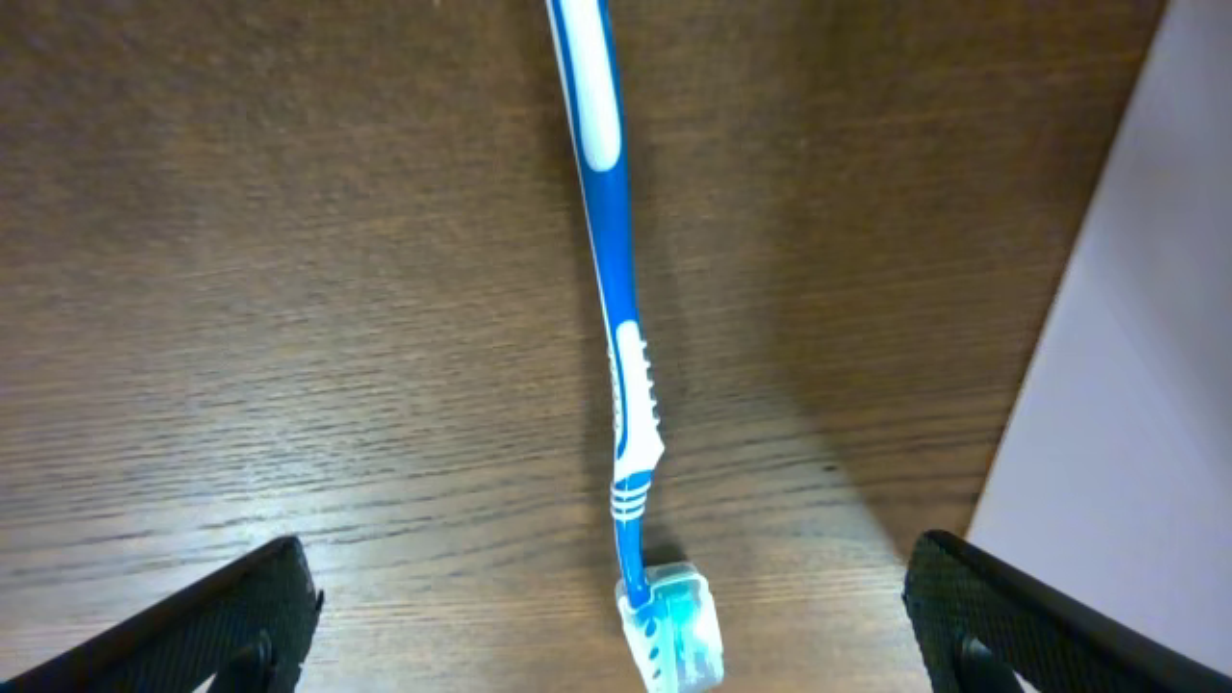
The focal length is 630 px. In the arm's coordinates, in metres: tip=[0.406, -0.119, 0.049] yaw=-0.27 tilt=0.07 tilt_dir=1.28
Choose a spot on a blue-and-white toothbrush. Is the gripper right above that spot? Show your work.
Blue-and-white toothbrush: at (665, 599)
Going straight down, the gripper lands at: (614, 421)
Gap right in the image ≈ 0.013 m
Gap up in the image ≈ -0.052 m
Image right, in the arm's axes = (cos(yaw), sin(yaw)) = (cos(-0.27), sin(-0.27)) = (0.964, -0.267)
Image up, in the arm's axes = (-sin(yaw), cos(yaw)) = (0.267, 0.964)
Move = gap right × image right + gap up × image up = 0.013 × (0.964, -0.267) + (-0.052) × (0.267, 0.964) = (-0.001, -0.054) m
Target = tip + move = (0.406, -0.119) + (-0.001, -0.054) = (0.405, -0.173) m
Length of the move = √((-0.001)² + (-0.054)²) = 0.054 m
Lined up (within 0.02 m)? 0.054 ≥ 0.02, so no
